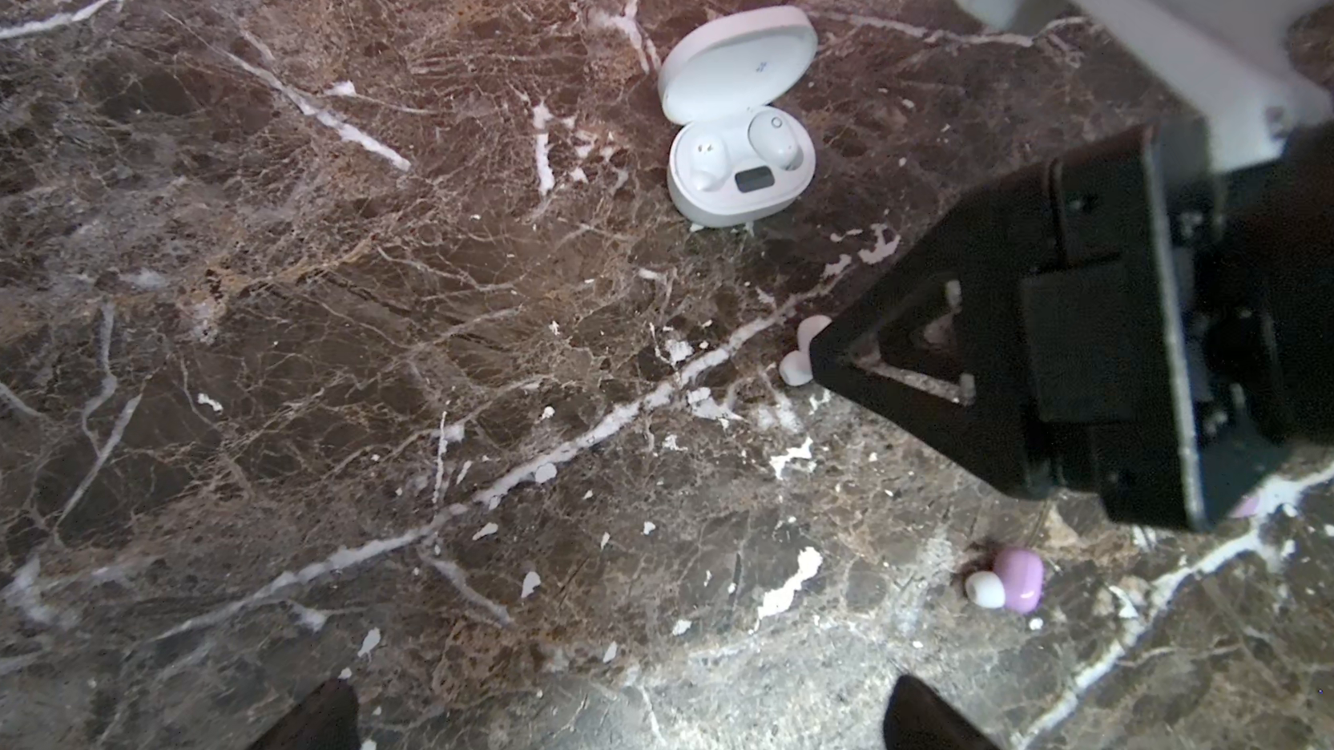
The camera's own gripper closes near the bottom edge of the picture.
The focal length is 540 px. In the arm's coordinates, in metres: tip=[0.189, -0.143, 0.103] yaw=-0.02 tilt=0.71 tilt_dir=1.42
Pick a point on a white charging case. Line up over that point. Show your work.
White charging case: at (745, 56)
Going straight down, the gripper lands at: (577, 626)
Error right in the picture ≈ 0.055 m
Error up in the picture ≈ 0.183 m
Picture right, in the arm's axes = (cos(yaw), sin(yaw)) = (cos(-0.02), sin(-0.02)) = (1.000, -0.020)
Picture up, in the arm's axes = (-sin(yaw), cos(yaw)) = (0.020, 1.000)
Move = error right · picture right + error up · picture up = 0.055 · (1.000, -0.020) + 0.183 · (0.020, 1.000) = (0.059, 0.182) m
Goal = tip + move = (0.189, -0.143) + (0.059, 0.182) = (0.248, 0.039) m
Distance to move = √(0.059² + 0.182²) = 0.191 m
Already lined up (within 0.02 m)? 0.191 ≥ 0.02, so no
